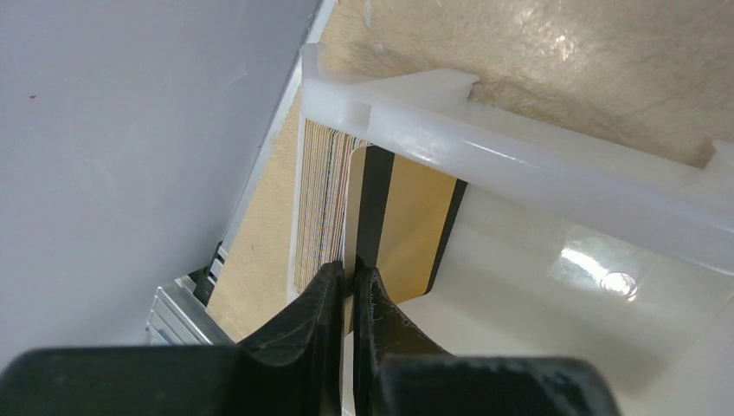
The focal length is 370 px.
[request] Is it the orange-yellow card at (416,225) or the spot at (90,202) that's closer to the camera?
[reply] The orange-yellow card at (416,225).
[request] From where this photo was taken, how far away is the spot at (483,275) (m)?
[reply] 0.177 m.
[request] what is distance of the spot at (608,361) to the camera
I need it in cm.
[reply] 16.2 cm.
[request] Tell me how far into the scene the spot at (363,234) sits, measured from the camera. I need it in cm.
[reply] 13.4 cm.
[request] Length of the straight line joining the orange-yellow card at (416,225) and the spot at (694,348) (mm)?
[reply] 117 mm.
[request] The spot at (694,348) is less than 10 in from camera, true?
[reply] Yes.
